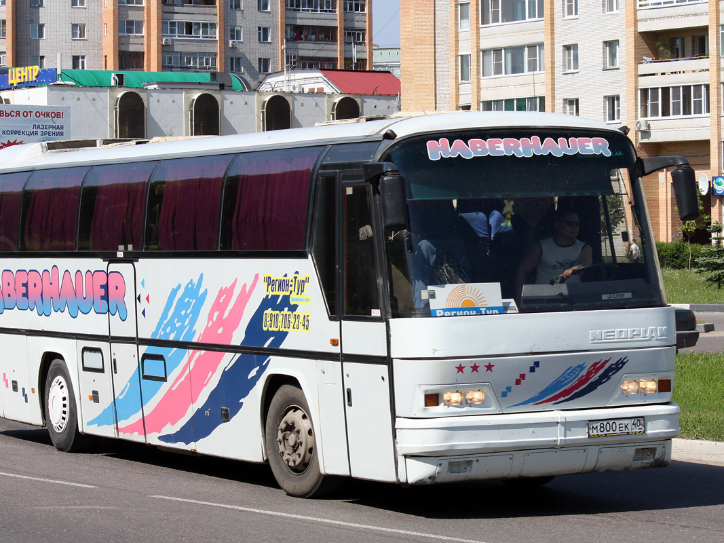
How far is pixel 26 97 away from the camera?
252 feet

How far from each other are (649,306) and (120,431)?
574 cm

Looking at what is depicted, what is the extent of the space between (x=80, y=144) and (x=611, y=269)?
795cm

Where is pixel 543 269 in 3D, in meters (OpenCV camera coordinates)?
(1.30, -0.02, 8.62)

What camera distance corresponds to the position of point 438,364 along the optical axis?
26.8ft

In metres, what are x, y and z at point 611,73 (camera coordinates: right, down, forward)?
(13.41, -10.65, 64.99)

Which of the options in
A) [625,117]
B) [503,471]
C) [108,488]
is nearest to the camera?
[503,471]

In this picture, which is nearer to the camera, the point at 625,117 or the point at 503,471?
the point at 503,471

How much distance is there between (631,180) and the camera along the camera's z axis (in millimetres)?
9214

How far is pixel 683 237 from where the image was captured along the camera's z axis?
62241 millimetres

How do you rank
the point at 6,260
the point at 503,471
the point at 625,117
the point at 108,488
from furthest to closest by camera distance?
the point at 625,117 > the point at 6,260 > the point at 108,488 > the point at 503,471

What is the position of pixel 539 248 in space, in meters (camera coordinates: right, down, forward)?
(1.27, -0.16, 8.64)

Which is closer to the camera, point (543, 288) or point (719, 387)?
point (543, 288)

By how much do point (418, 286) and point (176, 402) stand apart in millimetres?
3638

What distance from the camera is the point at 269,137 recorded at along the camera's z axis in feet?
33.9

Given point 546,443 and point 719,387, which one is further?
point 719,387

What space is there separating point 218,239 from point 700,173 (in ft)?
183

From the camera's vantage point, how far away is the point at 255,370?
9.98m

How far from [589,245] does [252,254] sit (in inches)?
112

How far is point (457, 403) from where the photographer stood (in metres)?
8.22

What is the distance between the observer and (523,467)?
8.39 metres

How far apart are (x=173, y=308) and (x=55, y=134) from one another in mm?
56933

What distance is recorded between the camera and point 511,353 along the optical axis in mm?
8353
